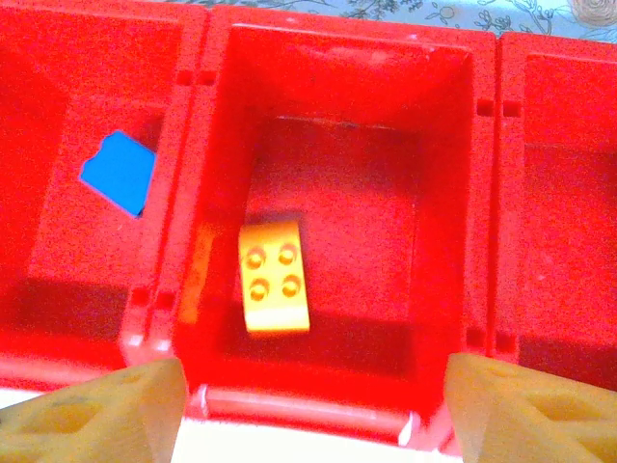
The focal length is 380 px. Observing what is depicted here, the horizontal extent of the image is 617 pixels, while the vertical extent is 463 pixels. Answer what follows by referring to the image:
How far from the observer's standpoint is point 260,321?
0.189m

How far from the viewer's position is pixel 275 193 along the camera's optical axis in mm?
219

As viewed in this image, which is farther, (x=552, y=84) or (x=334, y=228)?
(x=334, y=228)

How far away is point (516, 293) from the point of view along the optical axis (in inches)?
5.26

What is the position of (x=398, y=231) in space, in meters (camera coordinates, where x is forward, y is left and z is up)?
(0.215, -0.050, 0.000)

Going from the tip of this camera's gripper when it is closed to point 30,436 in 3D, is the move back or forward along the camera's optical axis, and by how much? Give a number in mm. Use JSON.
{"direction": "back", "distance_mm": 35}

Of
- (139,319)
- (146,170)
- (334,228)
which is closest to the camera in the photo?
(139,319)

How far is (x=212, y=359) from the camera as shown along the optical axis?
181 millimetres

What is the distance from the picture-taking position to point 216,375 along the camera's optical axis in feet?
0.560

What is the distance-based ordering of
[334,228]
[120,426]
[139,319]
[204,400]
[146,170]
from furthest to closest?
1. [334,228]
2. [146,170]
3. [204,400]
4. [139,319]
5. [120,426]

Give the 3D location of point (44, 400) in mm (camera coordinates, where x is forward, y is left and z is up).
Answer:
(69, 49, -31)

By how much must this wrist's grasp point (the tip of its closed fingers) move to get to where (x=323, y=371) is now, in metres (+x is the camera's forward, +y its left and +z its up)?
(0.106, -0.005, -0.039)

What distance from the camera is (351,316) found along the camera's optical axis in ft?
0.680

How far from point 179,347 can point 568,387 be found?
0.122m

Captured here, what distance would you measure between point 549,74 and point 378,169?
0.093m

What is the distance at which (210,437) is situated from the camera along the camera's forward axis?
0.662 feet

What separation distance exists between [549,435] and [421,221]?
151 millimetres

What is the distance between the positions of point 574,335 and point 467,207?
4.89 inches

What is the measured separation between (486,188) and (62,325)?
229 mm

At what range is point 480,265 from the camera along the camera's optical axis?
136 millimetres

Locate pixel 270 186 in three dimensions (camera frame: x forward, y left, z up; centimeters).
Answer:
(22.0, 2.4, 2.6)

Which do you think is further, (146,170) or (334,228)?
(334,228)

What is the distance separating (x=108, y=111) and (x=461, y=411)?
9.66 inches

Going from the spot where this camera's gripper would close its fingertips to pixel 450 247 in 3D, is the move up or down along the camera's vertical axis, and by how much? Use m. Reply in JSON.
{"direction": "up", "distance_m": 0.029}

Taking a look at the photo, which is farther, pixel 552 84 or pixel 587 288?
pixel 587 288

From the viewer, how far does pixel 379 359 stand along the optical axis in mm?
203

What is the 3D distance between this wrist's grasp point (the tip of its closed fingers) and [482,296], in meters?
0.074
